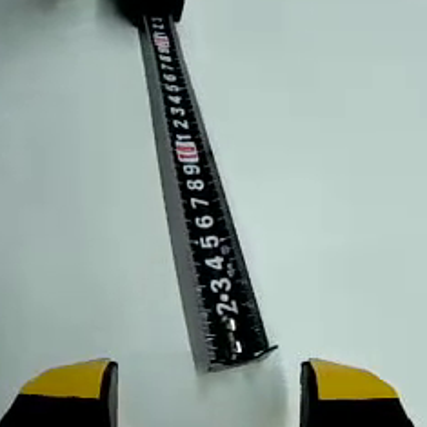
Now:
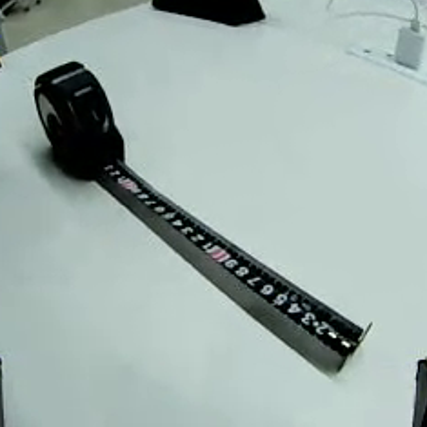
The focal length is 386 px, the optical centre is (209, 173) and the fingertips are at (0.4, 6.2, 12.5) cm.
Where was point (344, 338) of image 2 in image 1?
[240, 339]
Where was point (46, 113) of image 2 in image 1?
out of view
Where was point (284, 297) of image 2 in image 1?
[215, 241]
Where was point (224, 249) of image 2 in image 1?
[198, 151]
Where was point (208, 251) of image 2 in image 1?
[177, 143]
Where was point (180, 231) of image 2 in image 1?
[169, 108]
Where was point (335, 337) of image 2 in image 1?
[232, 328]
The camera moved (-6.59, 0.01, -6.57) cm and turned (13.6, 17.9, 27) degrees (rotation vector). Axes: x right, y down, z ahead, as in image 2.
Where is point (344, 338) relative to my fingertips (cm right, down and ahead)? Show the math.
Match in image 1: (240, 339)
Lens distortion: too large to triangulate
Depth ≈ 18.6 cm
Right of the camera ≈ 7.3 cm
Down from the camera ≈ 8.9 cm
From the fingertips = (right, down, depth) - fingertips = (7.3, 8.9, 18.6) - (0.4, 6.2, 12.5) = (6.9, 2.7, 6.1) cm
Between the fingers? no
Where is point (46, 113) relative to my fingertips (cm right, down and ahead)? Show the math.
Match in image 1: out of view, so can't triangulate
Depth ≈ 31.2 cm
Right of the camera ≈ -14.2 cm
Down from the camera ≈ -5.2 cm
From the fingertips = (right, down, depth) - fingertips = (-14.2, -5.2, 31.2) - (0.4, 6.2, 12.5) = (-14.6, -11.4, 18.7) cm
Between the fingers? no
